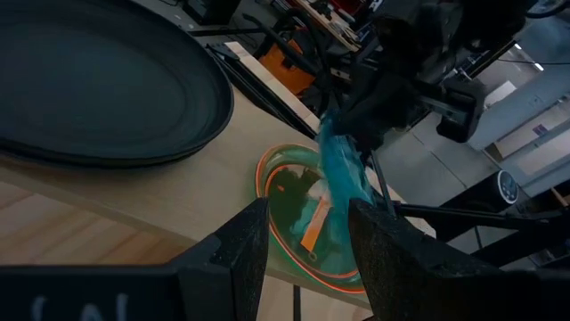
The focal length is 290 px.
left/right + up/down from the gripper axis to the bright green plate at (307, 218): 0.8 centimeters right, then 8.1 centimeters down
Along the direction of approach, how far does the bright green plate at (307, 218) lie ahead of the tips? approximately 13.3 centimeters
